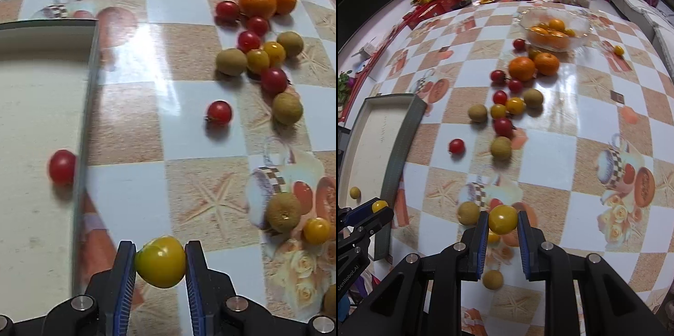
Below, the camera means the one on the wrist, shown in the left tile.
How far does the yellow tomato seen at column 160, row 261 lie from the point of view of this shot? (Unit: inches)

4

